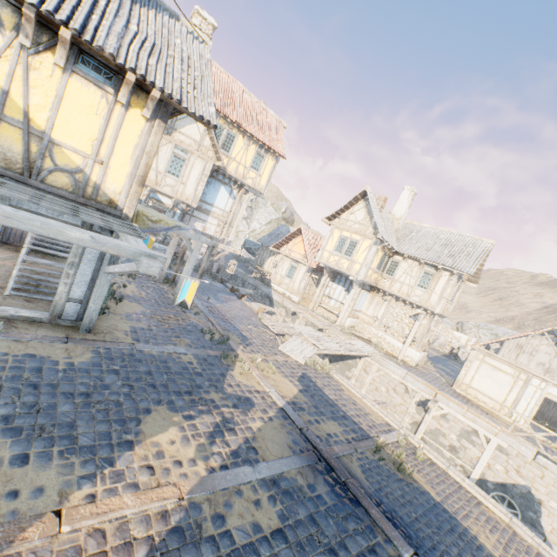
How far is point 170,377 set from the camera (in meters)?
6.60

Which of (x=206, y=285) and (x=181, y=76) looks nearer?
(x=181, y=76)

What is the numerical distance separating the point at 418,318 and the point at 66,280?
1959cm

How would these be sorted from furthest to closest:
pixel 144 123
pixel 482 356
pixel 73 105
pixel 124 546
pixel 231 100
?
pixel 231 100 > pixel 482 356 > pixel 144 123 > pixel 73 105 > pixel 124 546

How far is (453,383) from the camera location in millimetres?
17953

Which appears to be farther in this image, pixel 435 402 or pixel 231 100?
pixel 231 100

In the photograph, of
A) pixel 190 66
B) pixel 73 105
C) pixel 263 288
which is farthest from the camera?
pixel 263 288

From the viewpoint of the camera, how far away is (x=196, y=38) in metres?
8.59

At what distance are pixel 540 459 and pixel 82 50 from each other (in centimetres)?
2096

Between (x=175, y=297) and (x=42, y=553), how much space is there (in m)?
8.72

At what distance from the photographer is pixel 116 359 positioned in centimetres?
641

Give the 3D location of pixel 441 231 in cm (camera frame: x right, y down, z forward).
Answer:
(1241, -361, 2119)

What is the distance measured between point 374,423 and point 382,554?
4445 millimetres

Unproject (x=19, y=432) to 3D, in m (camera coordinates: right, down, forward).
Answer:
(-3.66, 2.17, 3.94)

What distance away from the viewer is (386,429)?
866cm

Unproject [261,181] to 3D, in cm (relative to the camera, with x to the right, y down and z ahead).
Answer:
(-125, -714, 2050)

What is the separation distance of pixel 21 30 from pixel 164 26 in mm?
3896

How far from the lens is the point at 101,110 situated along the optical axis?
5.88 m

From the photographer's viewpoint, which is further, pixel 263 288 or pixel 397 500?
pixel 263 288

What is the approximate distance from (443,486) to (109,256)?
10058 millimetres

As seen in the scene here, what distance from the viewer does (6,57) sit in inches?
194

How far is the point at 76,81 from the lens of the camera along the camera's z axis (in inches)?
217

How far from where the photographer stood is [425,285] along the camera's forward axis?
19453 millimetres
